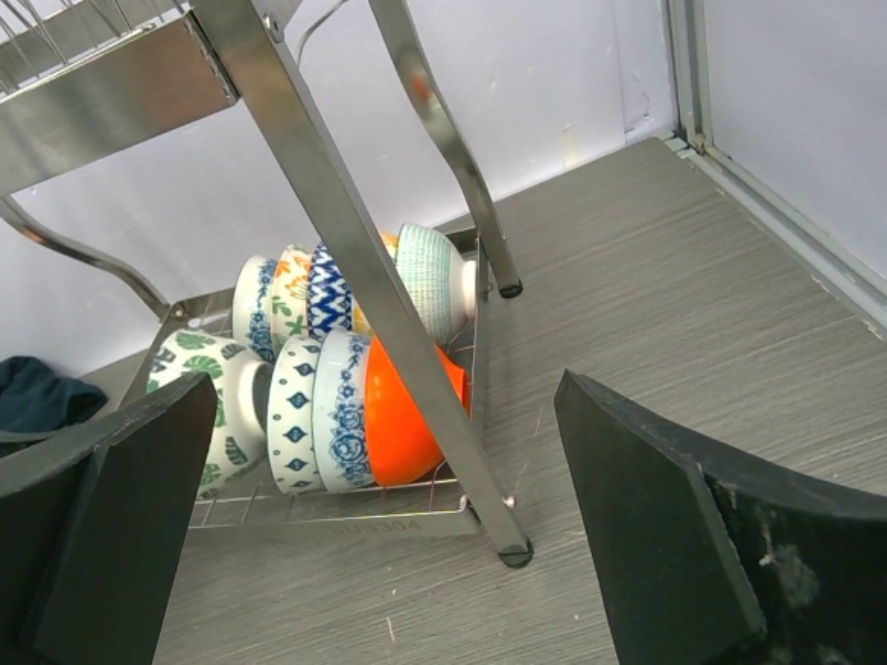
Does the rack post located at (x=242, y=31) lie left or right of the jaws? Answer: left
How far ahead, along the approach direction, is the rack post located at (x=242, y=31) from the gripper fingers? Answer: 98 millimeters
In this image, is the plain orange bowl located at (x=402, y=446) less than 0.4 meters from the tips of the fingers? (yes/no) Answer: yes
